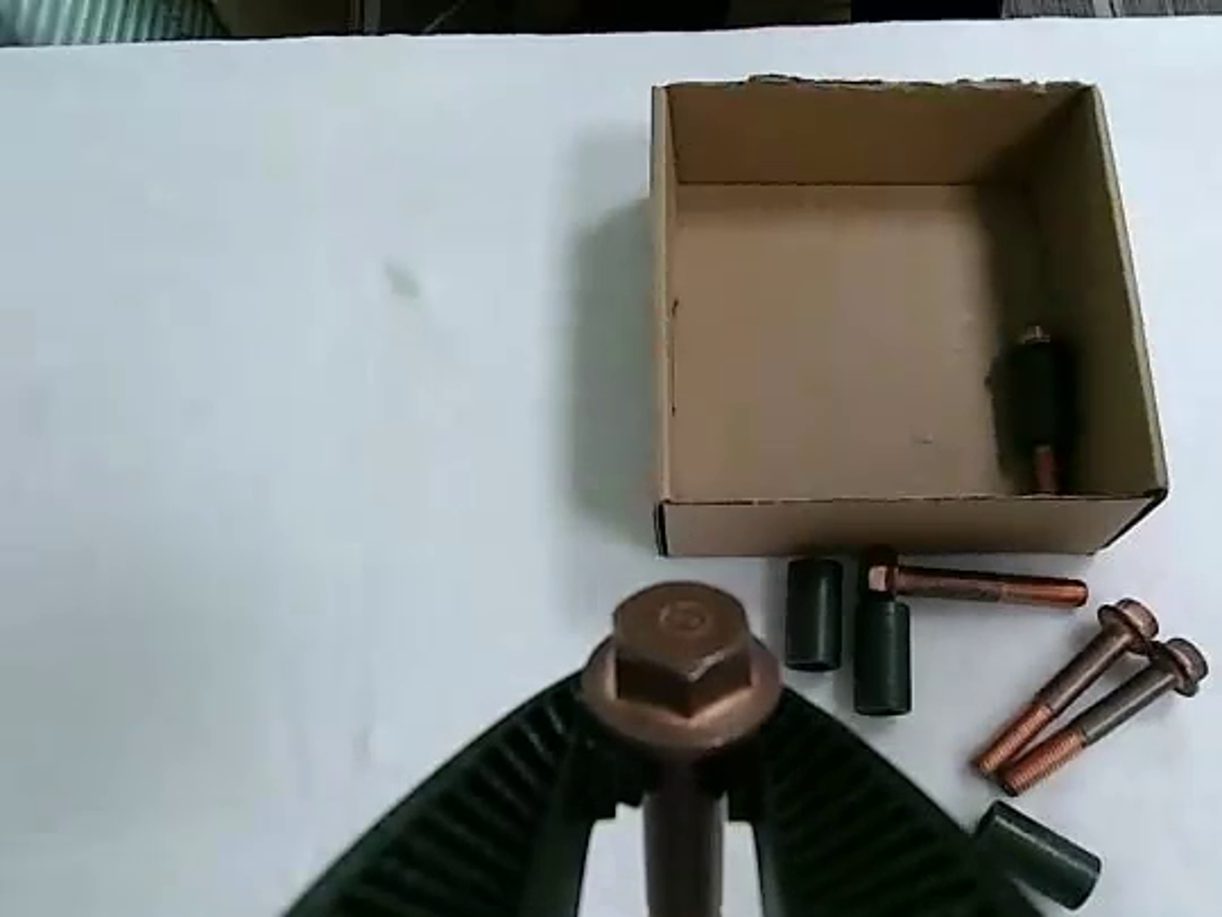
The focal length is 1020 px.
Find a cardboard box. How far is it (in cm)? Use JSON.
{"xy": [885, 526], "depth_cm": 33.2}
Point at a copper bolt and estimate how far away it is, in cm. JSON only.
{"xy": [684, 906], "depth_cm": 13.5}
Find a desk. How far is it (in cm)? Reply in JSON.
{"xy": [272, 451], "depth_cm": 36.2}
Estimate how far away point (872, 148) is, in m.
0.381
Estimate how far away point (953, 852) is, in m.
0.096
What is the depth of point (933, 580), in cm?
33.6
